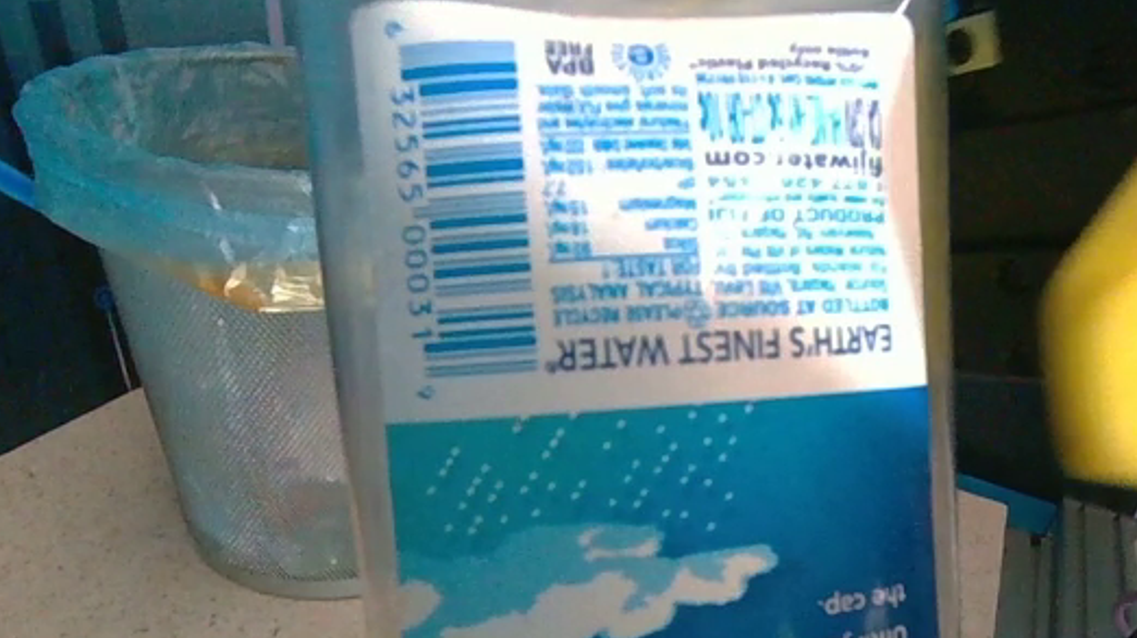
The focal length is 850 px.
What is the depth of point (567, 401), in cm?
5.6
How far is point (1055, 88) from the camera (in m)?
0.128
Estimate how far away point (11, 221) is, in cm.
57.2
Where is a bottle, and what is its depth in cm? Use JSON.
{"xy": [661, 440], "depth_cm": 5.7}
